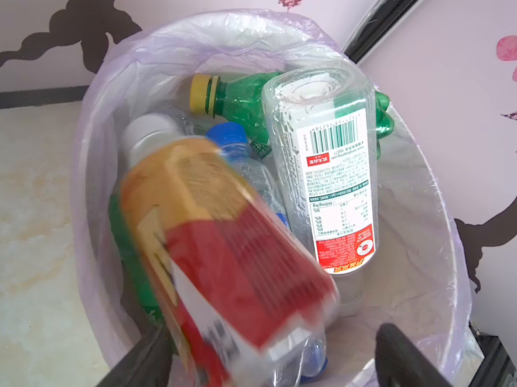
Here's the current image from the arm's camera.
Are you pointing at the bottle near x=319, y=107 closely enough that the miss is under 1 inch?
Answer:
No
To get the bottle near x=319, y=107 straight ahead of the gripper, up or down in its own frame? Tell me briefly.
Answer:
Shift up.
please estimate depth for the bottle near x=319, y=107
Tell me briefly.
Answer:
7.3 inches, roughly.
